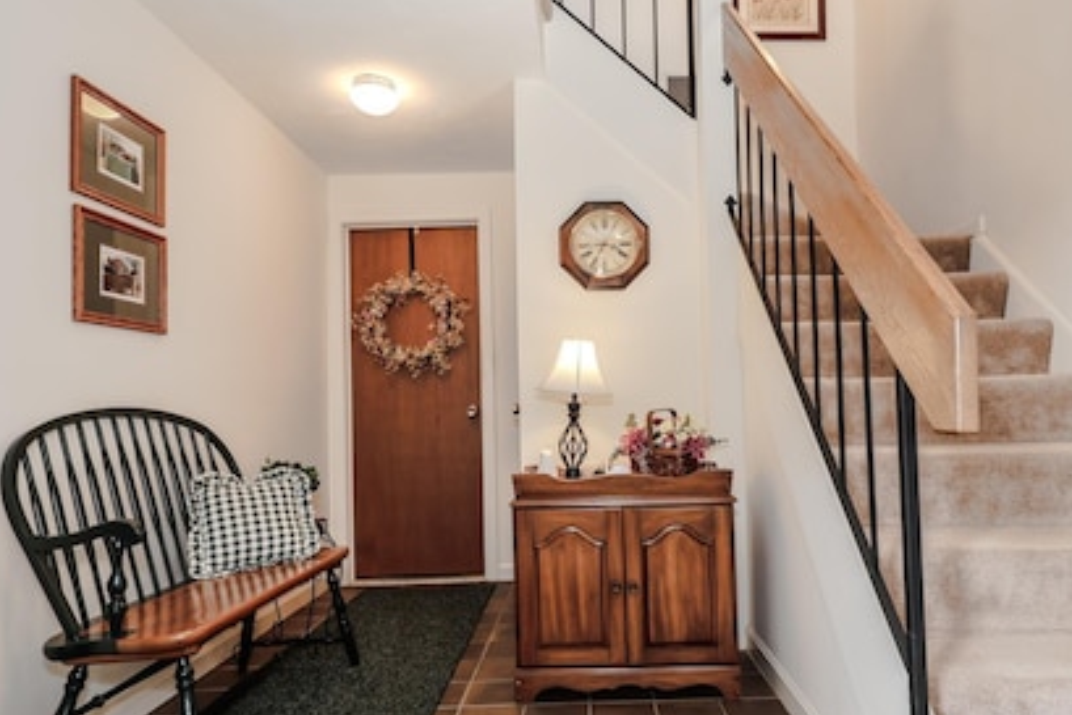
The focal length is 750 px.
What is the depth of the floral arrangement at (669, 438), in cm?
261.5
